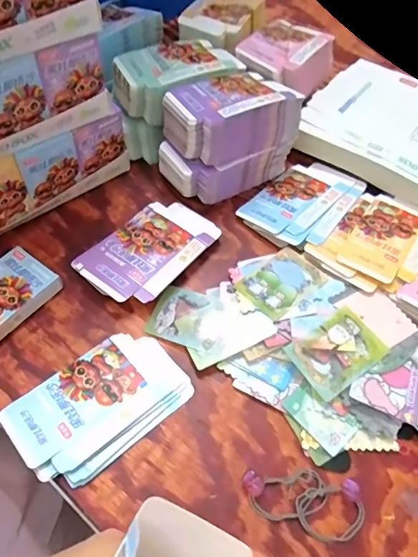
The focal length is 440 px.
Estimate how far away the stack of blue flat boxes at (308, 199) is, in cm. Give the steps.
Edges: (329, 167), (270, 241)
Actual size ≈ 12.0 cm
Size in pixels = sqrt((329 - 270)^2 + (241 - 167)^2) = 95 px
Depth = focal length * actual size / size in pixels = 440 * 12.0 / 95 = 55.6 cm
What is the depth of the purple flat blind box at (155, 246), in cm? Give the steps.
Edges: (100, 293), (190, 209)
Actual size ≈ 14.0 cm
Size in pixels = sqrt((190 - 100)^2 + (293 - 209)^2) = 123 px
Depth = focal length * actual size / size in pixels = 440 * 14.0 / 123 = 50.1 cm
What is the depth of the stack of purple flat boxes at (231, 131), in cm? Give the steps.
Edges: (163, 135), (297, 135)
Actual size ≈ 16.5 cm
Size in pixels = 297 - 163 = 134 px
Depth = focal length * actual size / size in pixels = 440 * 16.5 / 134 = 54.2 cm
